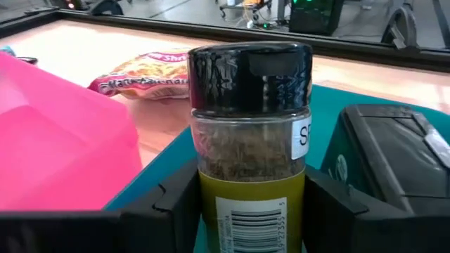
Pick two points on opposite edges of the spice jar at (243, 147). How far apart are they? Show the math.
Real span: about 3.8 cm
Edges: (195, 147), (308, 147)
Span in pixels = 308 - 195 = 113 px
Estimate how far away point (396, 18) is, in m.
0.31
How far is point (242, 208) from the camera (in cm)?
7.4
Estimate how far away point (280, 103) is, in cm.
6.7
